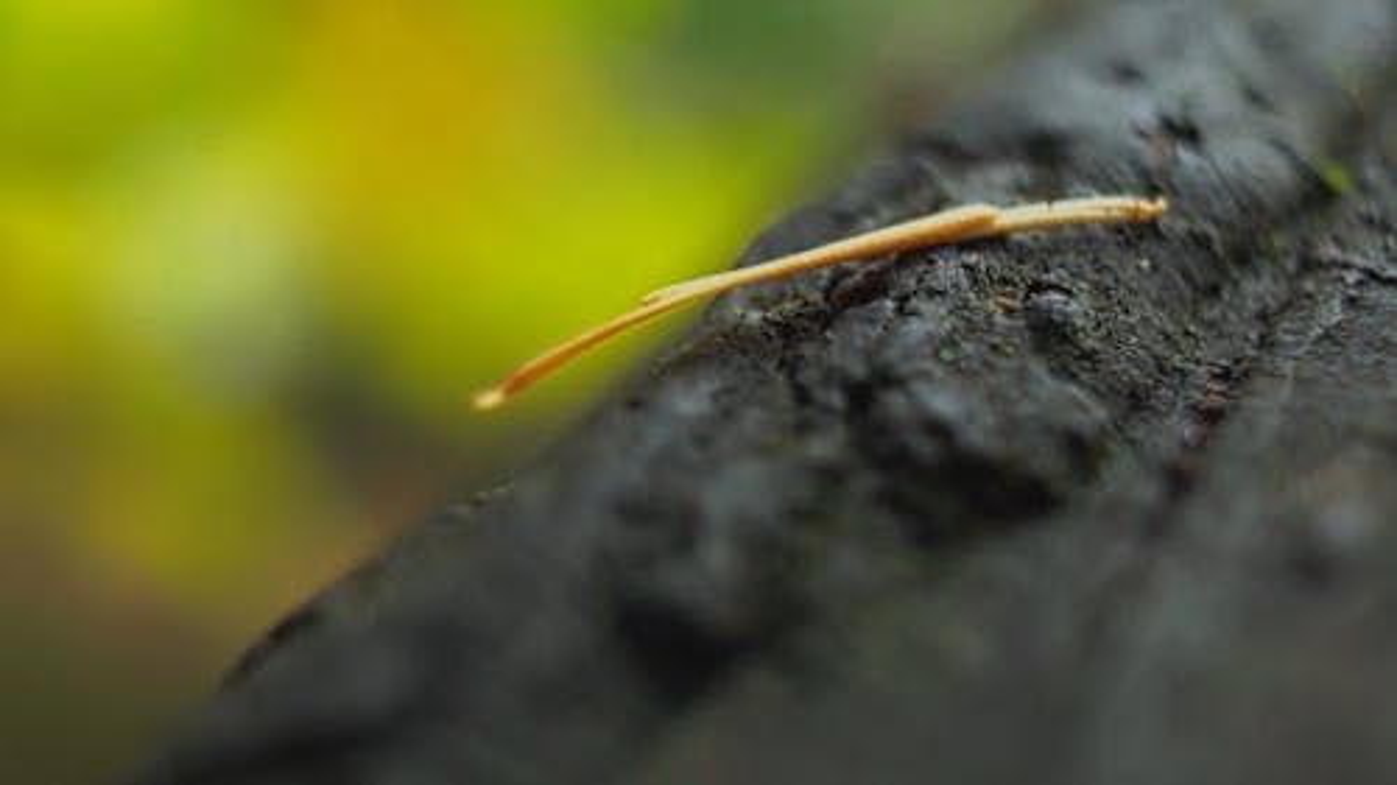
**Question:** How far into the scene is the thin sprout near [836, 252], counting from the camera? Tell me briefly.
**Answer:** The camera is 12.6 centimetres from the thin sprout near [836, 252].

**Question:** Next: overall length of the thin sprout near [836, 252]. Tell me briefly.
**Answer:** 4.0 centimetres, roughly.

